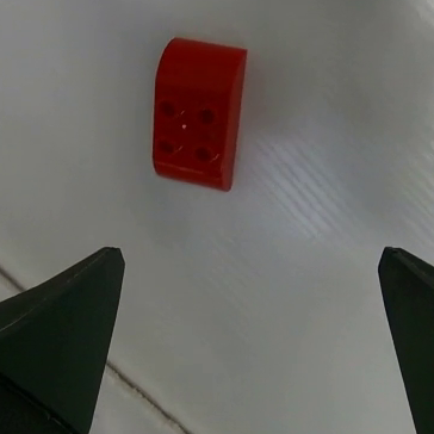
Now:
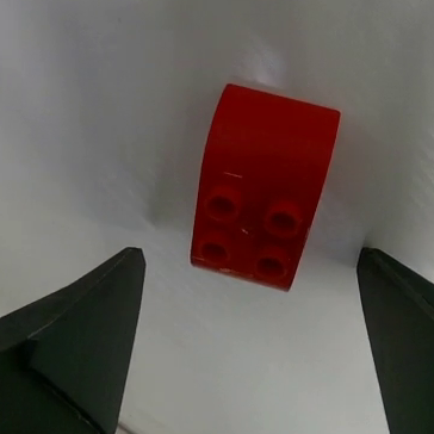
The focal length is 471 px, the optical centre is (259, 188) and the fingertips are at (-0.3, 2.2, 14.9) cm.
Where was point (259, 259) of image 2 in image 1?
[195, 149]
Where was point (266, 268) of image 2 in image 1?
[201, 157]
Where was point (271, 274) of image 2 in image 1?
[204, 160]
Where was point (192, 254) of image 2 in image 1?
[154, 159]
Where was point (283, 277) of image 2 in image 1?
[211, 162]
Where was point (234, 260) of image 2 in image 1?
[179, 154]
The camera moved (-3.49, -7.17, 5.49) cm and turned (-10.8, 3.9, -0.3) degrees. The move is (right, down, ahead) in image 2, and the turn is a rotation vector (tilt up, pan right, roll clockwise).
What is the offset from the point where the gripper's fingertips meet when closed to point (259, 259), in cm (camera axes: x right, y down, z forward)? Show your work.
In image 1: (195, 149)
Lens distortion: small
Corrected for the turn = (195, 149) rotated by (10.8, -3.9, 0.3) degrees = (160, 56)
Parallax in y = 56 - 259 = -203 px
Pixels from centre = 56 - 188 = -132 px
Depth = (focal length * move down - pixels from centre * move ahead) / parallax = (471 * (-7.17) - (-132) * 5.49) / (-203) = (-3377.07 - (-724.68)) / (-203) = -2652.39 / (-203) = 13.1 cm
Right of the camera = (x - centre x) * depth / focal length = (259 - 259) * 13.1 / 471 = 0.0 cm
Down from the camera = (y - centre y) * depth / focal length = (259 - 188) * 13.1 / 471 = 2.0 cm
From the fingertips = (right, down, depth) - fingertips = (0.0, 2.0, 13.1) - (-0.3, 2.2, 14.9) = (0.3, -0.2, -1.8) cm
Between the fingers? maybe
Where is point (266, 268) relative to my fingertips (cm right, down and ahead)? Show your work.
In image 1: (201, 157)
Lens distortion: small
Corrected for the turn = (201, 157) rotated by (10.8, -3.9, 0.3) degrees = (166, 64)
Parallax in y = 64 - 268 = -204 px
Pixels from centre = 64 - 188 = -124 px
Depth = (focal length * move down - pixels from centre * move ahead) / parallax = (471 * (-7.17) - (-124) * 5.49) / (-204) = (-3377.07 - (-680.76)) / (-204) = -2696.31 / (-204) = 13.2 cm
Right of the camera = (x - centre x) * depth / focal length = (266 - 259) * 13.2 / 471 = 0.2 cm
Down from the camera = (y - centre y) * depth / focal length = (268 - 188) * 13.2 / 471 = 2.2 cm
From the fingertips = (right, down, depth) - fingertips = (0.2, 2.2, 13.2) - (-0.3, 2.2, 14.9) = (0.5, 0.0, -1.7) cm
Between the fingers? maybe
